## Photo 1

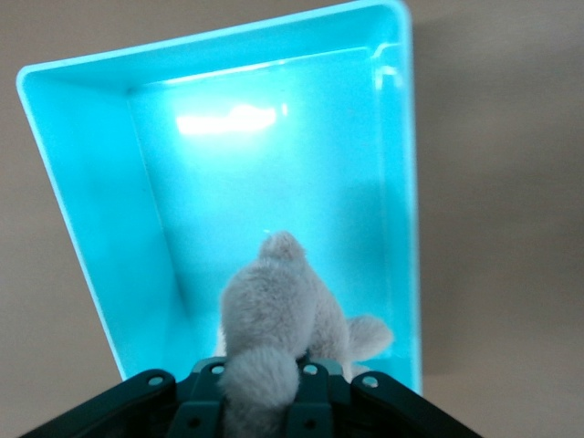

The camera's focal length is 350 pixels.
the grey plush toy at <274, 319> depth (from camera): 14.0 cm
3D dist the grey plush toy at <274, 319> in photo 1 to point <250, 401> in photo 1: 3.8 cm
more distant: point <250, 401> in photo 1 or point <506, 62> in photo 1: point <506, 62> in photo 1
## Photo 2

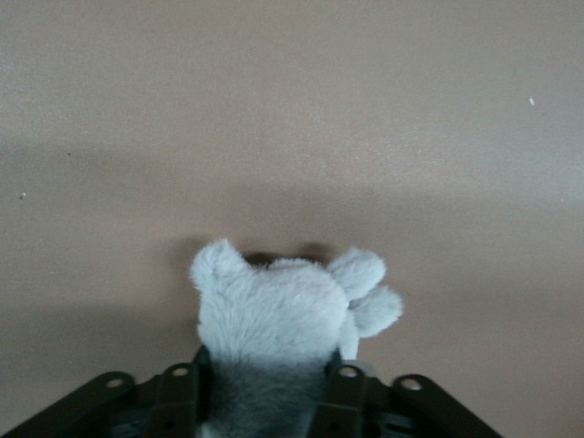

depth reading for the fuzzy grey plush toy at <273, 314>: 12.7 cm
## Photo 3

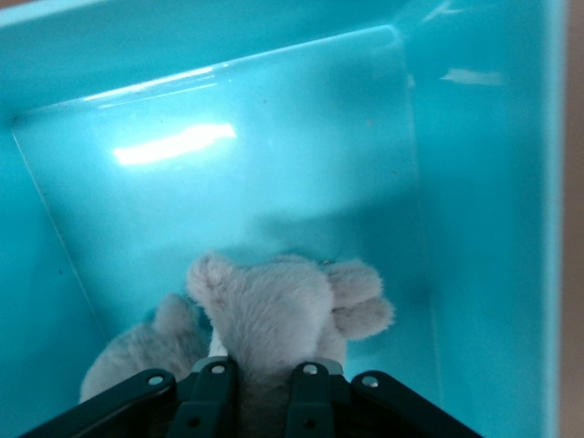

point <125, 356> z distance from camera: 18.1 cm
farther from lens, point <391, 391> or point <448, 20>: point <448, 20>
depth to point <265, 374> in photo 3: 11.7 cm
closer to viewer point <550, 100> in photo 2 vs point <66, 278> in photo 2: point <66, 278> in photo 2
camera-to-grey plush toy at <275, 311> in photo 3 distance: 12.8 cm
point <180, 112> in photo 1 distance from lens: 31.5 cm
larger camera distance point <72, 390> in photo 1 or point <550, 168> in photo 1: point <72, 390> in photo 1
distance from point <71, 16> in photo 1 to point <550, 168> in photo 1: 42.2 cm
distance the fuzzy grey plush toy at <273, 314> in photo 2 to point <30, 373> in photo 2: 12.1 cm
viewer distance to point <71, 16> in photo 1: 30.1 cm
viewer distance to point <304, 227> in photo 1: 33.5 cm
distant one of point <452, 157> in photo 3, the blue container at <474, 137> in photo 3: point <452, 157> in photo 3
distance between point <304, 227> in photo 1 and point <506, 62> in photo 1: 21.0 cm
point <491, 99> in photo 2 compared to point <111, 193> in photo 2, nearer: point <111, 193> in photo 2
